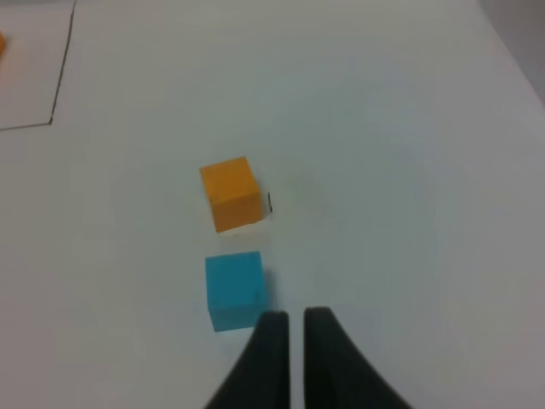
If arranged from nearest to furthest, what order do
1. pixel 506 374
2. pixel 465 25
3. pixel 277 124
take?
pixel 506 374 → pixel 277 124 → pixel 465 25

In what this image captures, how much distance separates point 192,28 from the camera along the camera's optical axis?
60.2 centimetres

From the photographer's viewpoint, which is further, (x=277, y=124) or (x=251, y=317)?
(x=277, y=124)

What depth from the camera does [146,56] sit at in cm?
57.1

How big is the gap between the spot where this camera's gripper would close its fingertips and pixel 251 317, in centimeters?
24.6

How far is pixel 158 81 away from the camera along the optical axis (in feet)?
1.787

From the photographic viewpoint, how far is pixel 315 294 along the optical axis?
38.8 cm

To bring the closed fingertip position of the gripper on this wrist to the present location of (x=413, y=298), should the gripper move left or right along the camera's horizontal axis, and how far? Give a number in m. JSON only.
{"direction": "right", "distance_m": 0.100}

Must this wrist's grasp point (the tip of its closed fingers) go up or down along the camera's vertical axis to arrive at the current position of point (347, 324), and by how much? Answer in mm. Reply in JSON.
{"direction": "down", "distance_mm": 55}

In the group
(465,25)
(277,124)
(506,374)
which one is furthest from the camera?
(465,25)

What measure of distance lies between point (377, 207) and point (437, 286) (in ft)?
0.273

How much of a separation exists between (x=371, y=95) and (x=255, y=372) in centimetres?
47.0

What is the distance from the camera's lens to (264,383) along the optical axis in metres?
0.085

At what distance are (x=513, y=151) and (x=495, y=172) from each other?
3.4 centimetres

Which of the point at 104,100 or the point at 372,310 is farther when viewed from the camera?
the point at 104,100

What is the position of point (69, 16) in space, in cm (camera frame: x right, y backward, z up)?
(-24.2, -61.9, 22.3)

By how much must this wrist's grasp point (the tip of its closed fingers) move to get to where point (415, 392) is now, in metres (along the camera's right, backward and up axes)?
(0.090, -0.222, -0.093)

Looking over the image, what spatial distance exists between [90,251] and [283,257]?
154 mm

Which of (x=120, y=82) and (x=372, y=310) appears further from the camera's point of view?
(x=120, y=82)

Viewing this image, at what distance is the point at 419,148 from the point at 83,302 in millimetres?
315

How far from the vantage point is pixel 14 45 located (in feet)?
1.920

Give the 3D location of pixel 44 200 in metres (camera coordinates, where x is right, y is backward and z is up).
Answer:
(-0.196, -0.448, 0.004)

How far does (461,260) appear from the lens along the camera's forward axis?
404 millimetres

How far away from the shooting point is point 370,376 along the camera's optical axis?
8.6 cm

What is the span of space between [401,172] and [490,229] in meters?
0.087

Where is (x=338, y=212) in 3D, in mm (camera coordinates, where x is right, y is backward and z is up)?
(54, -435, -6)

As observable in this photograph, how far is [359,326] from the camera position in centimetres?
37.2
